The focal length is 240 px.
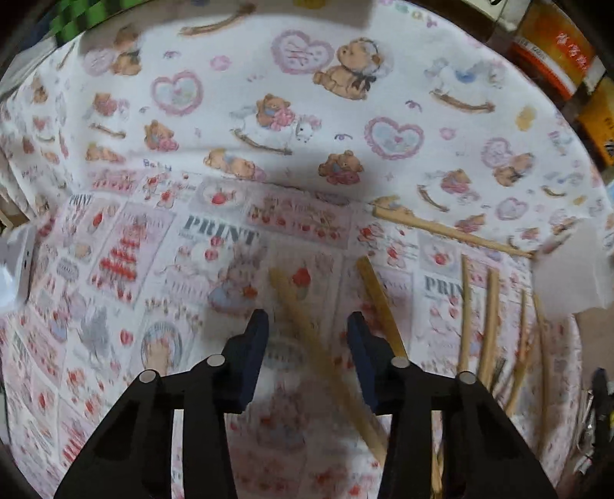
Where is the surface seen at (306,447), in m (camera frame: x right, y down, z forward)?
(0.000, 0.106, 0.099)

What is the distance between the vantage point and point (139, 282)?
0.12 metres

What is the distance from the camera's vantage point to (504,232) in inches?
6.74

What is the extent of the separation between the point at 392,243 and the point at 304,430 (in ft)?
0.45

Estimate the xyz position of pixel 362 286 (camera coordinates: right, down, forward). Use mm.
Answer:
(36, 20, 148)

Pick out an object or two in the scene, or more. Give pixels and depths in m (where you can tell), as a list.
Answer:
- counter (115, 269): 0.125 m
- frosted cup (567, 269)

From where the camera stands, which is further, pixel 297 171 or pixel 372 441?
pixel 297 171

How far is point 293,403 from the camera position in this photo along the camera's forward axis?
0.11 meters

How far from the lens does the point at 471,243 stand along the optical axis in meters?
0.18

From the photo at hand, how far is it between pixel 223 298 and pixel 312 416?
0.09m

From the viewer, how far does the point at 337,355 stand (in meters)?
0.13

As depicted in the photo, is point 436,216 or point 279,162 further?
point 436,216

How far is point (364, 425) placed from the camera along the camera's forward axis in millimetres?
108

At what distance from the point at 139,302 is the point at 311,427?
12.7 centimetres

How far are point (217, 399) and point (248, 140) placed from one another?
0.14 metres

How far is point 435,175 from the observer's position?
13.9cm

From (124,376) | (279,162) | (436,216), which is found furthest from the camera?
(436,216)

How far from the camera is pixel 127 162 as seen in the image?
151 mm
